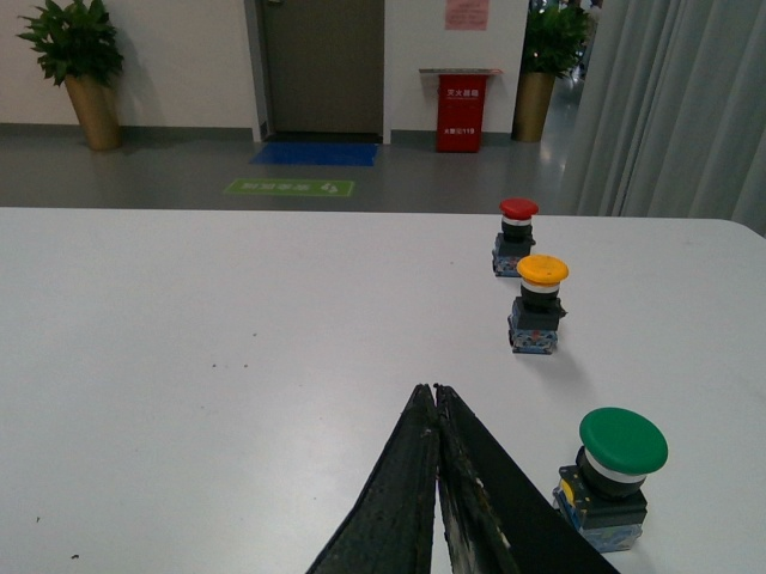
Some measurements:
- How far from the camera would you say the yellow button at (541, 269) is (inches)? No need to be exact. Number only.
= 14
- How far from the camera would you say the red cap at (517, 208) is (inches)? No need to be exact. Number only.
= 18
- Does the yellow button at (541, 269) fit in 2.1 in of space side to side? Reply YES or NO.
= YES
